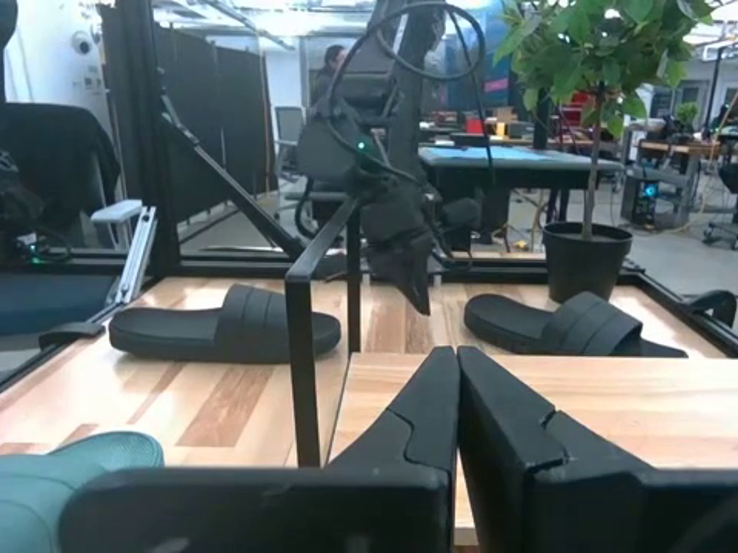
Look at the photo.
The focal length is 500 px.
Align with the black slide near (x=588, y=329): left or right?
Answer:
right
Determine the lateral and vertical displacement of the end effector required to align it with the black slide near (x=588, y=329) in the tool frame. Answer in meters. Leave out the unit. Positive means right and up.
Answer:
[0.17, -0.16]
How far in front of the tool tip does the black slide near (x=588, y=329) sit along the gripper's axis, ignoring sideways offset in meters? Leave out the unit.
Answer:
0.35
